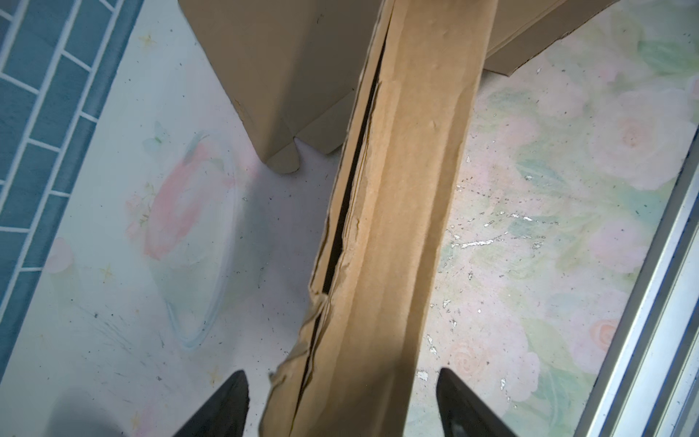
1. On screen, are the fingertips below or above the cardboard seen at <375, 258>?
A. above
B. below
B
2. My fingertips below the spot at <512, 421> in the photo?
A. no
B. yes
A
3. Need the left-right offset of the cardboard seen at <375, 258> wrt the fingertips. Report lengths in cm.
right: 1.8 centimetres
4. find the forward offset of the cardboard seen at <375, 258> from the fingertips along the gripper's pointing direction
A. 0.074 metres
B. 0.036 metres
B
